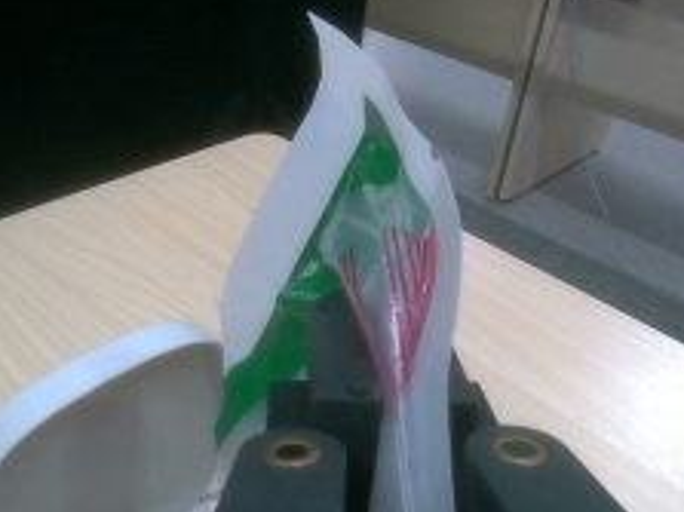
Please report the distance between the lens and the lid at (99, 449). I'd estimate 15 centimeters.
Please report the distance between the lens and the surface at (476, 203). I'd estimate 195 centimeters.
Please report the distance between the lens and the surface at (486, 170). I'd estimate 209 centimeters.
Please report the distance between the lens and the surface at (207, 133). I'd estimate 106 centimeters.
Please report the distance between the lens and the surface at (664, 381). I'd estimate 42 centimeters.
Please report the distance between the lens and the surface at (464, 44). I'd estimate 181 centimeters.
